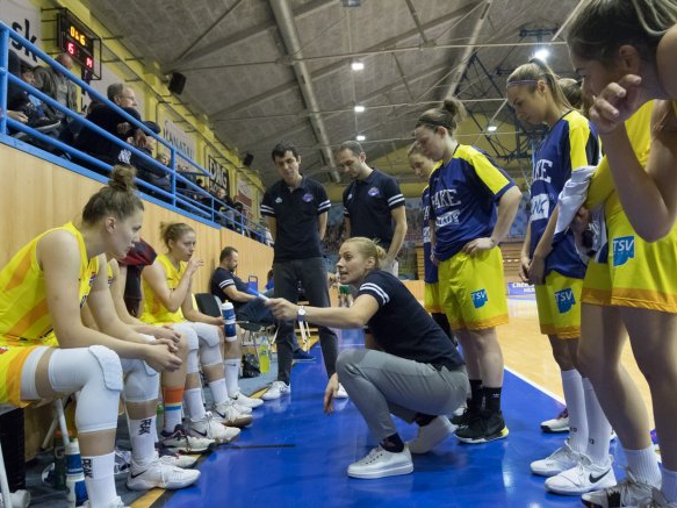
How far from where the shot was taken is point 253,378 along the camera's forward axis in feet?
16.9

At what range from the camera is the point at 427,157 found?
3209mm

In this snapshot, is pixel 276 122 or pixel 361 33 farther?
pixel 276 122

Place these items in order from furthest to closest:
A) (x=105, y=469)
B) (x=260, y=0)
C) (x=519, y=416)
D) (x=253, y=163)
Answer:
(x=253, y=163), (x=260, y=0), (x=519, y=416), (x=105, y=469)

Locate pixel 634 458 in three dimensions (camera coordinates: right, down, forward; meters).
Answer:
(0.89, 0.62, 1.60)

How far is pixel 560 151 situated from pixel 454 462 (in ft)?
4.70

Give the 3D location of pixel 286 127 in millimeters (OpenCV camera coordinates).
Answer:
(-1404, -3407, 14437)

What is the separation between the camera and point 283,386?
4.11 metres

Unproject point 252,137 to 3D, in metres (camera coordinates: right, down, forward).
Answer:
(-2.41, -3.26, 15.07)

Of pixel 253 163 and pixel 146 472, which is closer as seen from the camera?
pixel 146 472

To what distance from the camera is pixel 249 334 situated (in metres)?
5.77

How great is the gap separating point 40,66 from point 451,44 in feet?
31.0

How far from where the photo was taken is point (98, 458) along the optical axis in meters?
1.68

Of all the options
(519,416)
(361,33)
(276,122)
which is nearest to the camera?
(519,416)

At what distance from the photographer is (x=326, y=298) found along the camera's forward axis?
414 centimetres

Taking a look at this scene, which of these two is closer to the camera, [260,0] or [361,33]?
[260,0]

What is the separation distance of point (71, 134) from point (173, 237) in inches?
62.3

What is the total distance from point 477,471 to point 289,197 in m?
2.65

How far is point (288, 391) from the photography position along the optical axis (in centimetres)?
418

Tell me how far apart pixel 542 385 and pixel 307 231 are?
210cm

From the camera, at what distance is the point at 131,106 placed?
518 cm

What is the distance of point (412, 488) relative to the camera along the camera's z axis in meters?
2.11

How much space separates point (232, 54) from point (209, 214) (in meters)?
3.75
